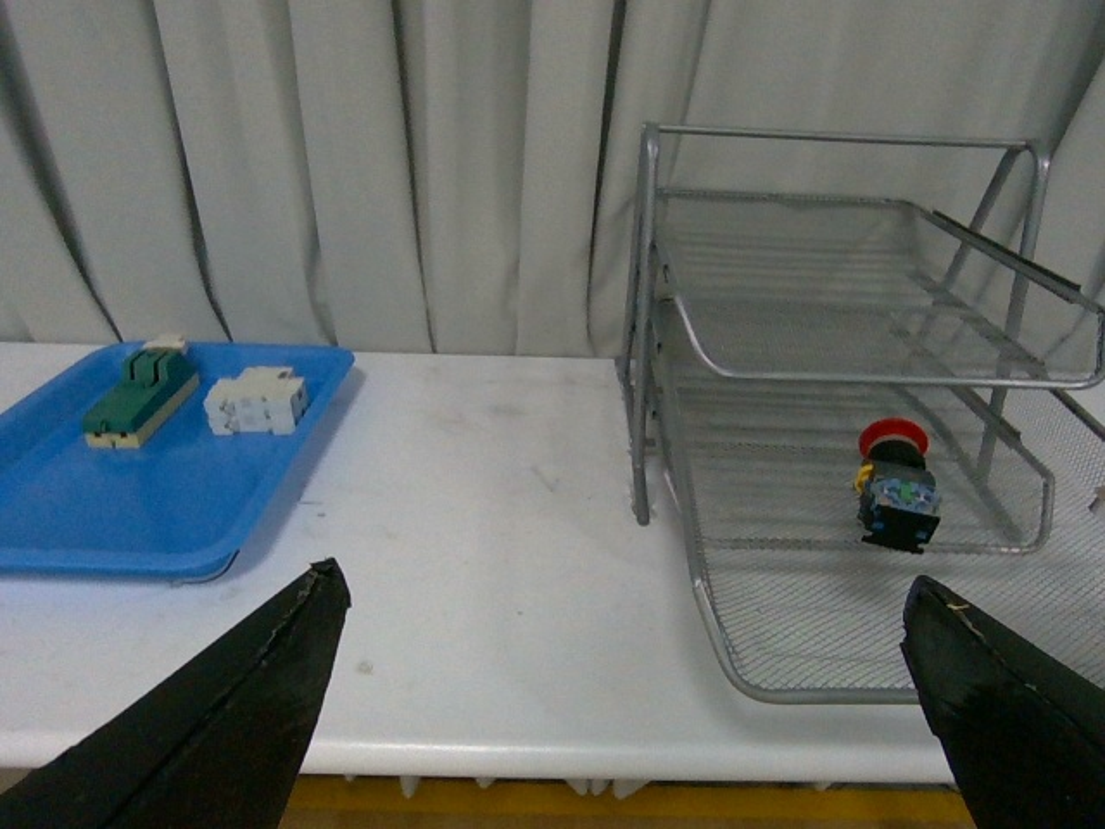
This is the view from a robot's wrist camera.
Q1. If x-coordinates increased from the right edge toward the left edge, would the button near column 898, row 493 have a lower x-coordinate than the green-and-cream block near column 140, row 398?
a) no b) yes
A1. b)

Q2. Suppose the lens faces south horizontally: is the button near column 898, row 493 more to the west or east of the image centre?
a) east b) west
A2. b)

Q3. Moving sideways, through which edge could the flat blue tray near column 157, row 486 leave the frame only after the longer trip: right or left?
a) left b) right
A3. b)

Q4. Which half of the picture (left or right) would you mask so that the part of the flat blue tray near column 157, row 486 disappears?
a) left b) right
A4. a)

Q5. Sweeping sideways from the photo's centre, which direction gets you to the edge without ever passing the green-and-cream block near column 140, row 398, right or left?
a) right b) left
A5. a)

